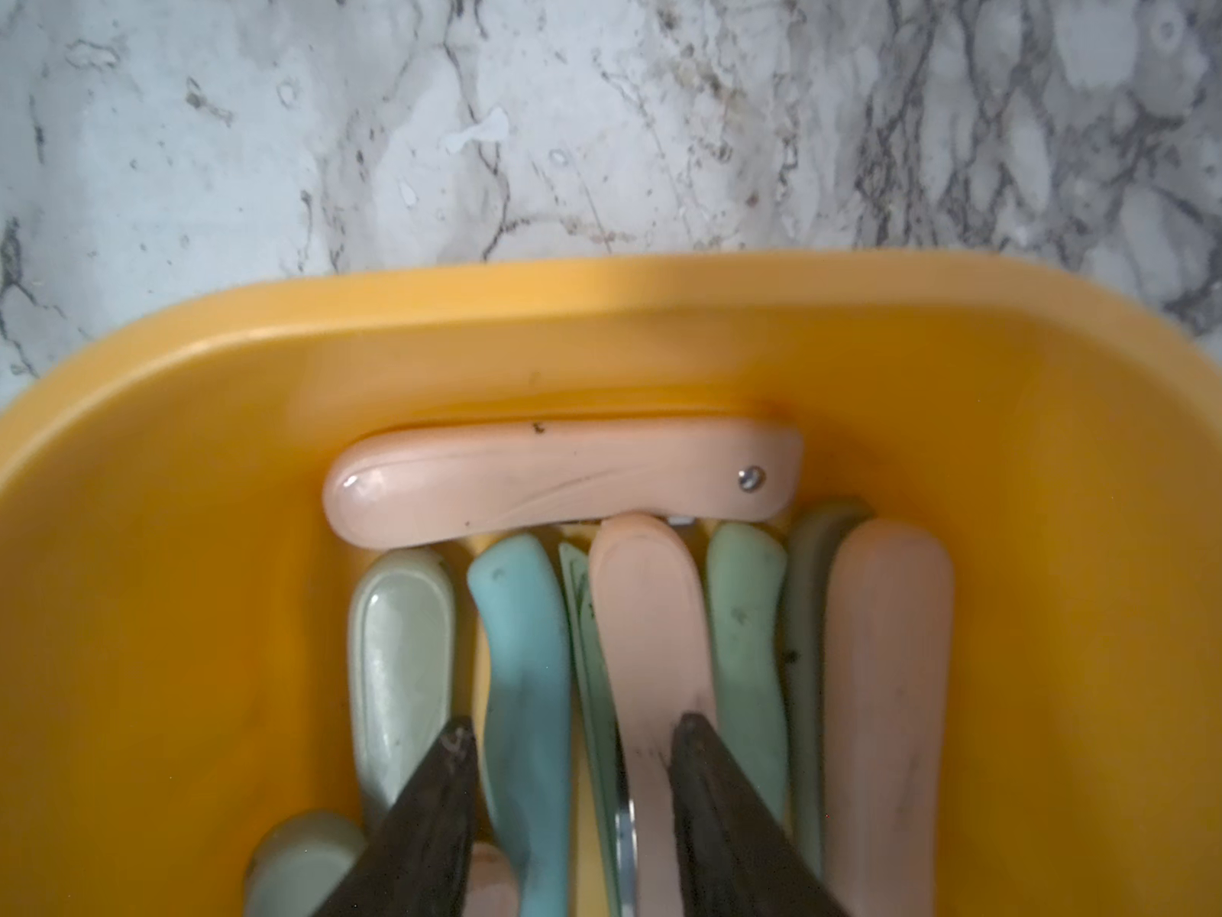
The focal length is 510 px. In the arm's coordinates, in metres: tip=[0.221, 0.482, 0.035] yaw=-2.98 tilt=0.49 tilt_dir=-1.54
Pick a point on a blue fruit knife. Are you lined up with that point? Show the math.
Blue fruit knife: pixel (525, 675)
Where the gripper would land: (560, 719)
Offset right in the picture ≈ -0.007 m
Offset up in the picture ≈ 0.008 m
Picture right, in the arm's axes = (cos(yaw), sin(yaw)) = (cos(-2.98), sin(-2.98)) = (-0.987, -0.161)
Picture up, in the arm's axes = (-sin(yaw), cos(yaw)) = (0.161, -0.987)
Move = offset right * picture right + offset up * picture up = -0.007 * (-0.987, -0.161) + 0.008 * (0.161, -0.987) = (0.008, -0.007) m
Goal = tip + move = (0.221, 0.482) + (0.008, -0.007) = (0.229, 0.475) m
Length of the move = sqrt(0.008^2 + (-0.007)^2) = 0.011 m
Lined up (within 0.02 m)? 0.011 < 0.02, so yes
